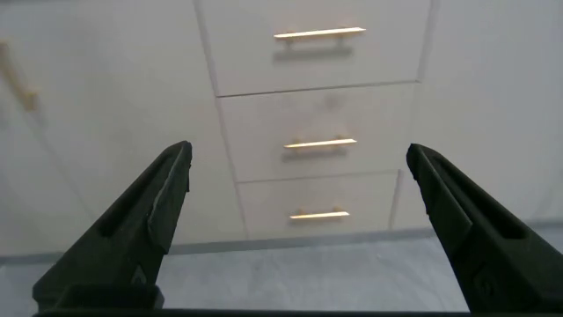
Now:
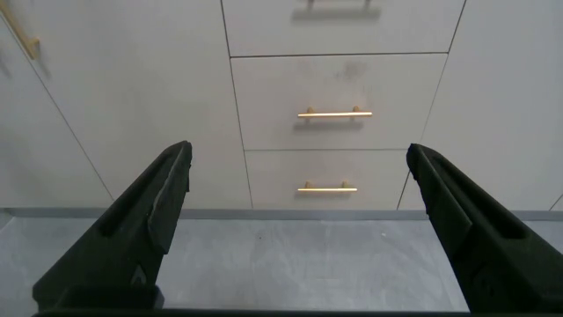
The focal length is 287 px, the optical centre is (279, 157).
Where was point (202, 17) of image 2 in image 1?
[189, 63]
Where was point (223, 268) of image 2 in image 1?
[222, 302]
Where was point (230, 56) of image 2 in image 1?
[217, 96]
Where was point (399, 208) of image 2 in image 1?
[393, 227]
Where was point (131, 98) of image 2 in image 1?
[124, 140]
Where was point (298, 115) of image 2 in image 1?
[285, 147]
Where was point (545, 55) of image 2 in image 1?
[505, 78]
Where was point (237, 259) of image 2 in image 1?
[236, 292]
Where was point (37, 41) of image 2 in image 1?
[34, 94]
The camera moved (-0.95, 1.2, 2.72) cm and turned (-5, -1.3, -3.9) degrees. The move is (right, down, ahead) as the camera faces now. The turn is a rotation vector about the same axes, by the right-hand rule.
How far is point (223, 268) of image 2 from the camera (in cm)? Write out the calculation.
Match in image 1: (222, 302)
Lens distortion: small
With the camera's turn undone = (222, 302) rotated by (5, 1.3, 3.9) degrees = (222, 268)
Disparity in x = 222 - 223 = -1 px, too small to triangulate
Depth by eye ~ 77.5 cm
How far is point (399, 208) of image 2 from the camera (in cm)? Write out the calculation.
Match in image 1: (393, 227)
Lens distortion: small
With the camera's turn undone = (393, 227) rotated by (5, 1.3, 3.9) degrees = (394, 209)
Disparity in x = 394 - 399 = -5 px, too small to triangulate
Depth by eye ~ 86.8 cm
